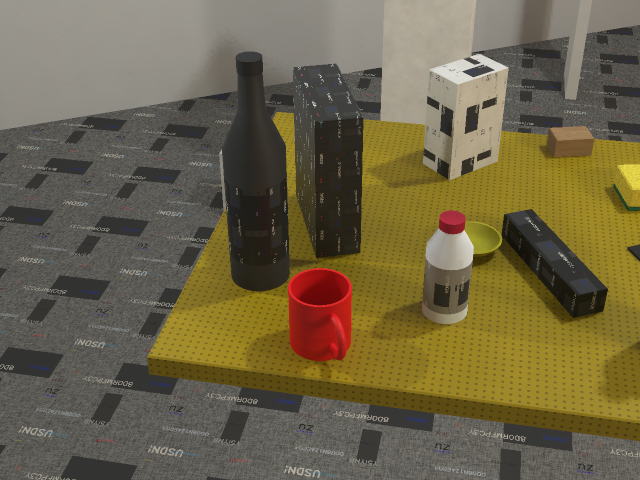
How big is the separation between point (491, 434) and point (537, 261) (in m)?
1.13

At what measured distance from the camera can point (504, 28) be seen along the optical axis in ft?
13.42

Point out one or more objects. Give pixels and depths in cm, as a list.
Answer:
- bottle [447,270]: 107.8 cm
- mug [320,322]: 103.7 cm

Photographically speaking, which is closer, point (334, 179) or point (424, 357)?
point (424, 357)

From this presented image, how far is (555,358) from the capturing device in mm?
1071

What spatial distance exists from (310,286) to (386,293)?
0.12 metres

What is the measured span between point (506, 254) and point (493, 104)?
0.845ft

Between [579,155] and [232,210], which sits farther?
[579,155]

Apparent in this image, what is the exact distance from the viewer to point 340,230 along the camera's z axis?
1219 mm

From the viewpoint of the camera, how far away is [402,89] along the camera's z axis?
8.619 ft

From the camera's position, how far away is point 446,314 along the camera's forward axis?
1.11m

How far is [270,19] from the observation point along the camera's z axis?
12.057 feet

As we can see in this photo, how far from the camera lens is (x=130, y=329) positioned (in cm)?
255.3

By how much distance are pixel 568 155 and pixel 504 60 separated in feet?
8.79

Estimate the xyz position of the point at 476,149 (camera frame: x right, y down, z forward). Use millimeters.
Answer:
(236, -136, 1402)

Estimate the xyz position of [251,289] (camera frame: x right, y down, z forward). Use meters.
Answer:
(-0.087, 0.063, 1.178)

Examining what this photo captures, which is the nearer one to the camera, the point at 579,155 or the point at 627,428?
the point at 627,428

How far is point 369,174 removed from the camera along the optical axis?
1417mm
